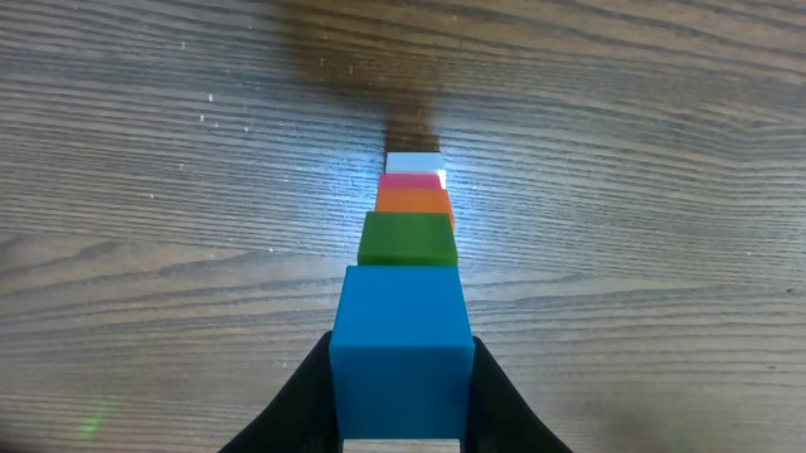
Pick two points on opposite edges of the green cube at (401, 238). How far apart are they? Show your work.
True size ≈ 2.5 cm
Edges: (362, 238), (454, 239)
Size in pixels = sqrt((454 - 362)^2 + (239 - 238)^2) = 92 px
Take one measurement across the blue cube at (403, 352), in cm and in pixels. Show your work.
True size ≈ 2.6 cm
Edges: (330, 352), (474, 352)
Size in pixels = 474 - 330 = 144 px
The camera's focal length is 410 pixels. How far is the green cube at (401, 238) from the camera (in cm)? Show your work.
Distance = focal length * true size / size in pixels = 410 * 2.5 / 92 = 11.1 cm
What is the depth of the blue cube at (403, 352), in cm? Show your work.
Distance = focal length * true size / size in pixels = 410 * 2.6 / 144 = 7.4 cm
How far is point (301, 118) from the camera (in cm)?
18.9
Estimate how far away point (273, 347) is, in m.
0.251
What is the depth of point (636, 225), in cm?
21.6
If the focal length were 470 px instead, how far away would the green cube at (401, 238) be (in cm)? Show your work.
Distance = focal length * true size / size in pixels = 470 * 2.5 / 92 = 12.8 cm
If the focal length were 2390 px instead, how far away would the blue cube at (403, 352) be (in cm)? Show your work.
Distance = focal length * true size / size in pixels = 2390 * 2.6 / 144 = 43.2 cm
